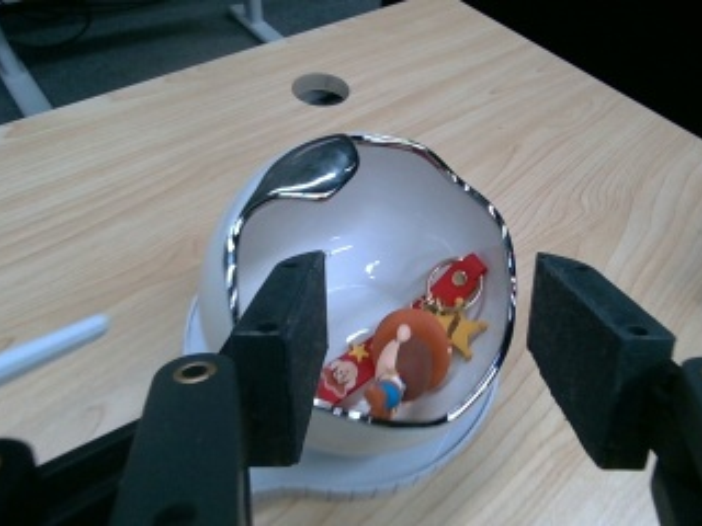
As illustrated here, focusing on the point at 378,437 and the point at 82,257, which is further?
the point at 82,257

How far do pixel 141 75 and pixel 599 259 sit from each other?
154.7cm

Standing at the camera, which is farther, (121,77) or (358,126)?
(121,77)

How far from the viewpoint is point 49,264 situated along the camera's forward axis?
0.28 m

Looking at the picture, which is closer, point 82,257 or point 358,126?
point 82,257

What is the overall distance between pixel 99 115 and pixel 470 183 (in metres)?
0.28

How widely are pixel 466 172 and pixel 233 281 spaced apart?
0.832ft

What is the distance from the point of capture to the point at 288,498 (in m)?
0.22

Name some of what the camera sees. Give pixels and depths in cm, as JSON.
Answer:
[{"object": "pale rod", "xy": [7, 367], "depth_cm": 11.8}, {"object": "gold star", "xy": [463, 329], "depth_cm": 22.5}, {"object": "red keychain", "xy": [457, 281], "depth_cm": 23.5}, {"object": "bowl", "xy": [380, 207], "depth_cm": 23.6}]

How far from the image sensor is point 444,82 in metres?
0.43

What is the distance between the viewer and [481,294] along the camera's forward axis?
0.23m

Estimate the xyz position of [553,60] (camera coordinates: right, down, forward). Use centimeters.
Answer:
(21.2, -21.1, 48.0)

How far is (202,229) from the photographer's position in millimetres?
309

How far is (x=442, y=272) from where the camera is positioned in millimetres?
240

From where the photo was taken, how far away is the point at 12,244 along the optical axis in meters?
0.29

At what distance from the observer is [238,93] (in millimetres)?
397

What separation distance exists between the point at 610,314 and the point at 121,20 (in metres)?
2.00

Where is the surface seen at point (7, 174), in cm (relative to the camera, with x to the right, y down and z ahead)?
(-22.2, -5.8, 32.4)
